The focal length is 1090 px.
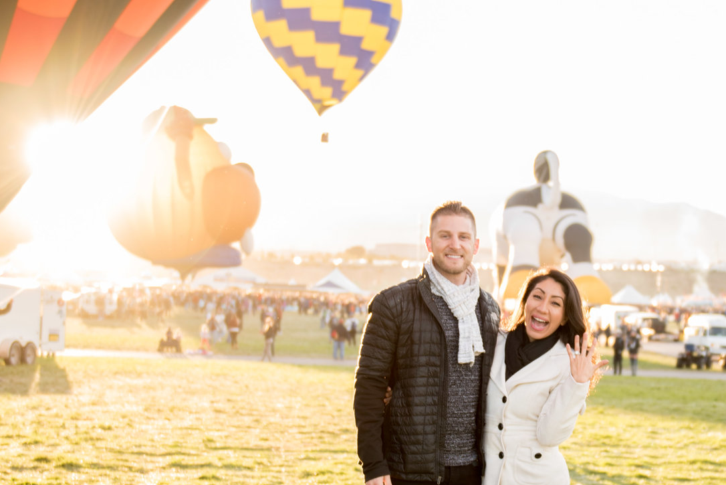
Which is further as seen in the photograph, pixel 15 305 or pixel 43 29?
pixel 15 305

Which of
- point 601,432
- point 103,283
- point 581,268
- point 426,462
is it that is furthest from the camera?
point 103,283

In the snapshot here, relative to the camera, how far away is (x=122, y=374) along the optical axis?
2119 cm

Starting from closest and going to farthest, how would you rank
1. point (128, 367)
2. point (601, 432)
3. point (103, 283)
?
1. point (601, 432)
2. point (128, 367)
3. point (103, 283)

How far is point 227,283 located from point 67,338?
47420 mm

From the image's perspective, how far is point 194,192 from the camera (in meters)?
35.4

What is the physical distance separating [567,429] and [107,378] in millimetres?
17029

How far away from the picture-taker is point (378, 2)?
26006mm

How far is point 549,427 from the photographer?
152 inches

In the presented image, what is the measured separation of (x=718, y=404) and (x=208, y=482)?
12.3m

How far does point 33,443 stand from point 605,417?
27.4ft

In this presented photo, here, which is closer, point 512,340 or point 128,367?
point 512,340

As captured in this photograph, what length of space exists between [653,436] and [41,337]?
1547 centimetres

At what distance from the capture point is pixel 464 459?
3.95m

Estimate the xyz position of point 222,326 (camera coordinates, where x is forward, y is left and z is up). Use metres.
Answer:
(37.28, 4.61, -2.85)

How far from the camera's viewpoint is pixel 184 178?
35.1 m

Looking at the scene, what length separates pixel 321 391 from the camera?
19.2 metres

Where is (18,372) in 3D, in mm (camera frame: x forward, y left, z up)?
(20679, 6201, -2409)

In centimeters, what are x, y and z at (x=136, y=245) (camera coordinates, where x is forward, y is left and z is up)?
(3653, 721, -19)

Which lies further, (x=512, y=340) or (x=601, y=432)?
(x=601, y=432)

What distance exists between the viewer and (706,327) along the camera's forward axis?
3203 cm

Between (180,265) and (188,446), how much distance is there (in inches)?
1175

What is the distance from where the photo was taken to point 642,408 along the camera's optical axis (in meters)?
17.7
